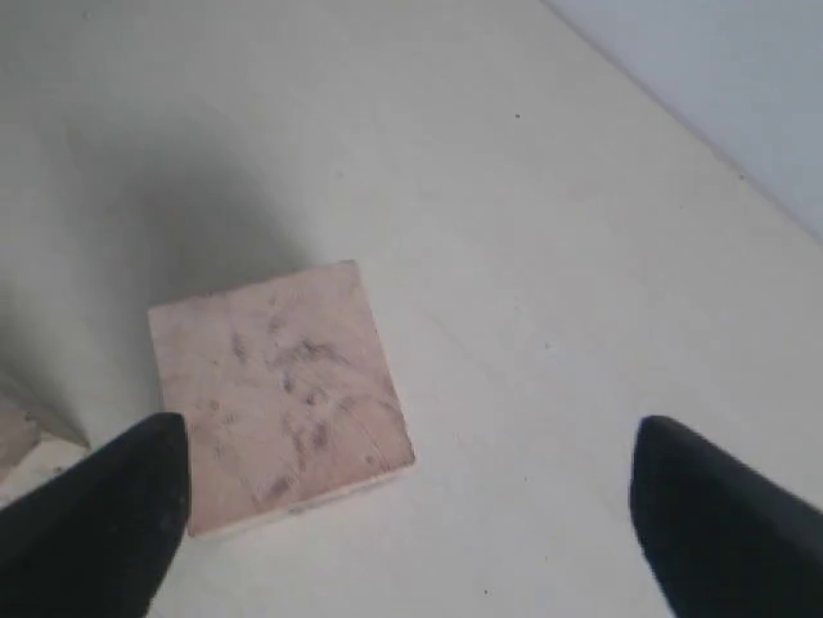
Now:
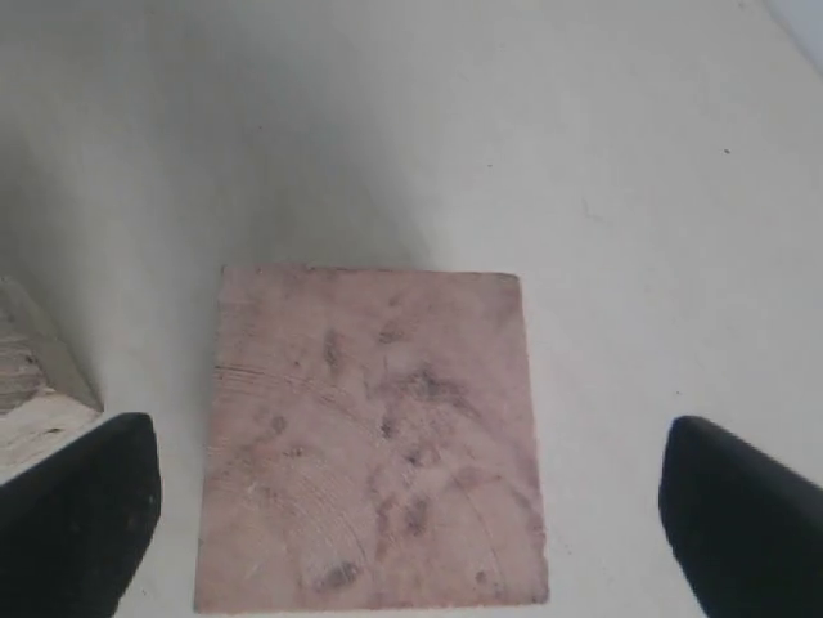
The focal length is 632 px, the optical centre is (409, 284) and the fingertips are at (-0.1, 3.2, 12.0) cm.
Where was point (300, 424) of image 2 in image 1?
[228, 401]
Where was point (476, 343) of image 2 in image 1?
[335, 314]
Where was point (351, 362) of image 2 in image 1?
[253, 351]
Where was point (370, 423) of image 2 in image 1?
[275, 387]
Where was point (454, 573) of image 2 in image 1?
[352, 463]
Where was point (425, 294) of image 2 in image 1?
[292, 290]
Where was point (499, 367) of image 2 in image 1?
[354, 325]
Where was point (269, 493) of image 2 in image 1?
[219, 450]
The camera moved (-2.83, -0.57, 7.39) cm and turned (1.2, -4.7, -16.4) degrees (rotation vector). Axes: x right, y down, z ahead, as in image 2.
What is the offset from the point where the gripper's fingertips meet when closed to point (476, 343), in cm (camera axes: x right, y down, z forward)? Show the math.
Same point in image 1: (335, 314)
Lens distortion: small
Without the rotation = (335, 314) rotated by (-1.2, 4.7, 16.4) degrees = (379, 312)
Parallax in x = 379 - 476 = -97 px
Pixels from centre = 379 - 409 = -30 px
Depth = (focal length · move right - pixels from centre · move ahead) / parallax = (632 · (-2.83) - (-30) · 7.39) / (-97) = (-1788.56 - (-221.7)) / (-97) = -1566.86 / (-97) = 16.2 cm
Right of the camera = (x - centre x) · depth / focal length = (476 - 409) · 16.2 / 632 = 1.7 cm
Down from the camera = (y - centre y) · depth / focal length = (343 - 284) · 16.2 / 632 = 1.5 cm
From the fingertips = (right, down, depth) - fingertips = (1.7, 1.5, 16.2) - (-0.1, 3.2, 12.0) = (1.8, -1.7, 4.2) cm
Is that point where the fingertips would close? no
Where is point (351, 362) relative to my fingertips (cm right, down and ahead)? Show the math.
Same point in image 1: (253, 351)
Lens distortion: small
Without the rotation = (253, 351) rotated by (-1.2, 4.7, 16.4) degrees = (292, 324)
Parallax in x = 292 - 351 = -59 px
Pixels from centre = 292 - 409 = -117 px
Depth = (focal length · move right - pixels from centre · move ahead) / parallax = (632 · (-2.83) - (-117) · 7.39) / (-59) = (-1788.56 - (-864.63)) / (-59) = -923.93 / (-59) = 15.7 cm
Right of the camera = (x - centre x) · depth / focal length = (351 - 409) · 15.7 / 632 = -1.4 cm
Down from the camera = (y - centre y) · depth / focal length = (362 - 284) · 15.7 / 632 = 1.9 cm
From the fingertips = (right, down, depth) - fingertips = (-1.4, 1.9, 15.7) - (-0.1, 3.2, 12.0) = (-1.3, -1.3, 3.7) cm
Is that point where the fingertips would close? no
